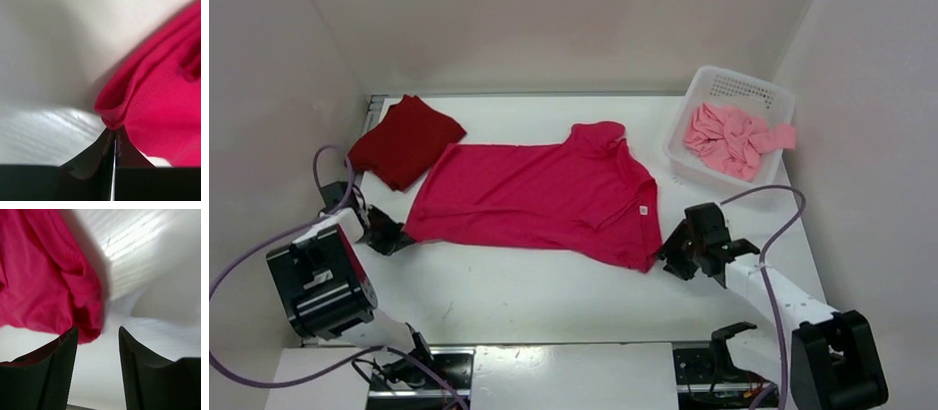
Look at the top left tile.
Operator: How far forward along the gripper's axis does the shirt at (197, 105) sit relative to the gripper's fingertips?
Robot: Something like 3.1cm.
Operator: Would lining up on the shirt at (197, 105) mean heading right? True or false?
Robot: True
